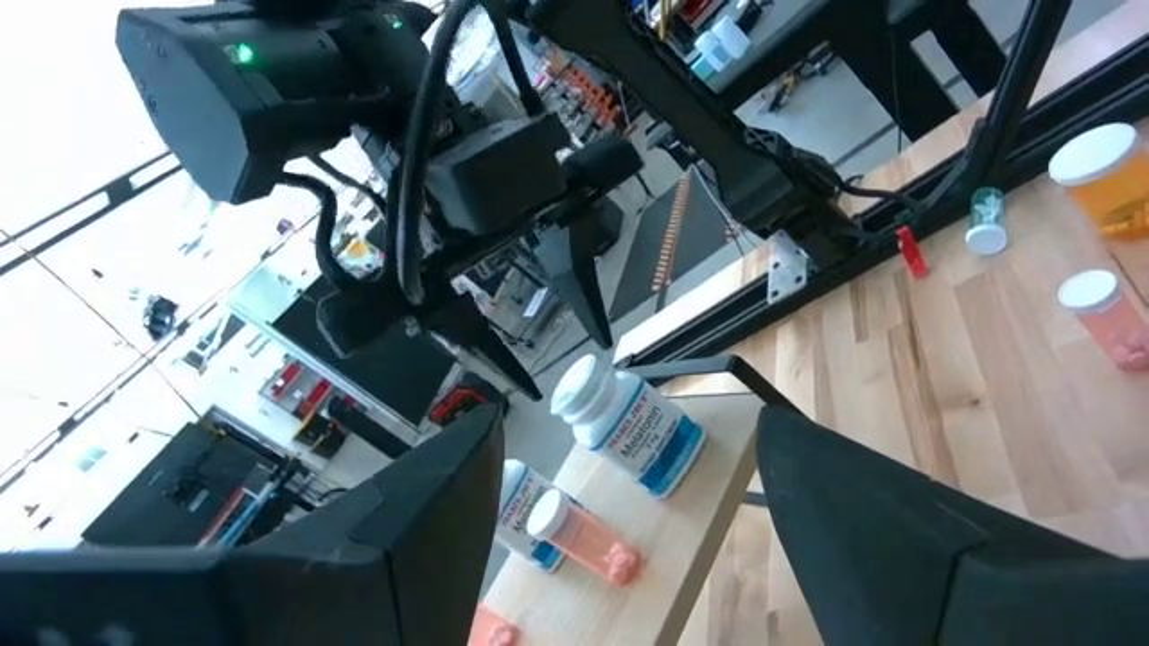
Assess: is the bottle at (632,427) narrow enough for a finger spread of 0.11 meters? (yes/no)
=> yes
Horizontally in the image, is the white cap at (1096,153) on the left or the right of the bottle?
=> right
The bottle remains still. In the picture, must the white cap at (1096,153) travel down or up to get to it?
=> down
